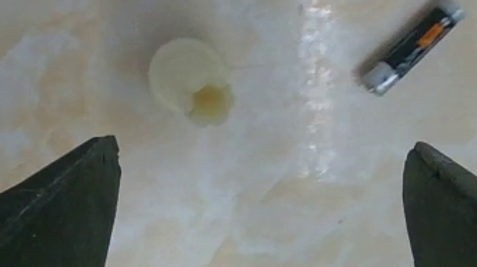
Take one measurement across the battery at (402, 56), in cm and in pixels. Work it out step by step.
Physical size ≈ 4.4 cm
Endpoints: (368, 89), (456, 4)
Apparent size = √((456 - 368)² + (89 - 4)²) = 122 px
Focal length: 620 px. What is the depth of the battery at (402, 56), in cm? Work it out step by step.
Depth = focal length · physical size / apparent size = 620 · 4.4 / 122 = 22.4 cm
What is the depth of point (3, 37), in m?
0.185
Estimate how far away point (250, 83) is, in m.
0.212
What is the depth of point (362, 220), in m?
0.239
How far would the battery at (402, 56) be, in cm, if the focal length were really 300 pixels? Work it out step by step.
Depth = focal length · physical size / apparent size = 300 · 4.4 / 122 = 10.8 cm
